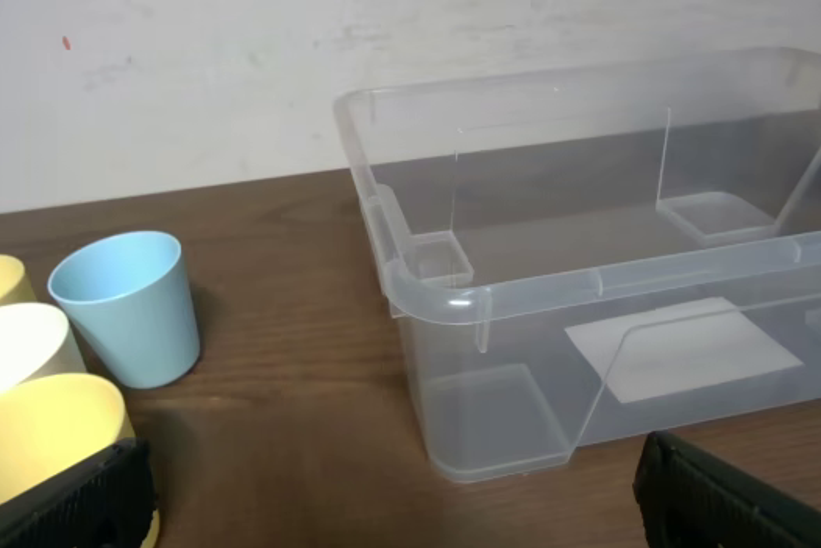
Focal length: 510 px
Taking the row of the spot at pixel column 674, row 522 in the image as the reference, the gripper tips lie above it.
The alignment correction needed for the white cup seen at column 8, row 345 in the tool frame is 212 mm to the left and 85 mm down.
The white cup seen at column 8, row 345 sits 283 mm from the gripper's fingertips.
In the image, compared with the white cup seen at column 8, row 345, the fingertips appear lower.
